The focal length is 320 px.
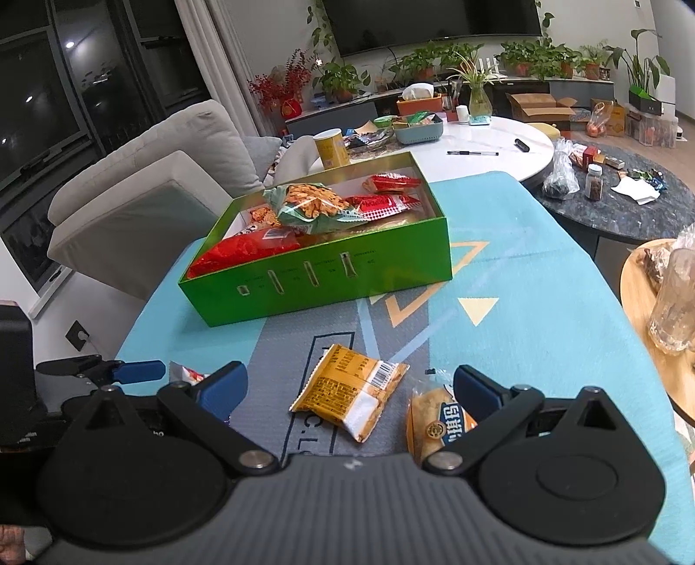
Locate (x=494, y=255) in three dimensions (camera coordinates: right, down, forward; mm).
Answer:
(149, -34, 311)

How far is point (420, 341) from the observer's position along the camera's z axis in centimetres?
26.0

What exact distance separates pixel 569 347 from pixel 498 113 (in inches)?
93.28

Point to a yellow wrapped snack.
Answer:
[349, 391]

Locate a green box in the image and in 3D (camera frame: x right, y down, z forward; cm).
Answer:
[330, 287], at (-1.9, -0.1, 31.0)

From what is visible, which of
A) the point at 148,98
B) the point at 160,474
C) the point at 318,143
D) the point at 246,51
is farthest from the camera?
the point at 246,51

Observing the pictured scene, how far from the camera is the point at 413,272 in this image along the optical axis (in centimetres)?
29.8

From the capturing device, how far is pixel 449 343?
0.250 meters

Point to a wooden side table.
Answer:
(651,313)

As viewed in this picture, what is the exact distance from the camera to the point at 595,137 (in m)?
1.641

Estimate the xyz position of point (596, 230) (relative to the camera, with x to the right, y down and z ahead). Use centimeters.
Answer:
(54.8, -13.0, 55.7)

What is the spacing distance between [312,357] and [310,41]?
8.231 ft

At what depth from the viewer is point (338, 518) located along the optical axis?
41 mm

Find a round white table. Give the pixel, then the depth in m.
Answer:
[478, 148], 0.793 m

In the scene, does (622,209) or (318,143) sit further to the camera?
(318,143)

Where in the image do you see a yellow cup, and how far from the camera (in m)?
(332, 150), 0.879 m

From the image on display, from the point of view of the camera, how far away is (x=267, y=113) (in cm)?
221.1

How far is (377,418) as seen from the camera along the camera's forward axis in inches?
8.41

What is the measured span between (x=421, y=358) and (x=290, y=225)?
0.173 meters

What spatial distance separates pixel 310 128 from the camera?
2199 mm

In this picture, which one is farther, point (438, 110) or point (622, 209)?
point (438, 110)

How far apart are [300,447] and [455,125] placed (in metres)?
1.133
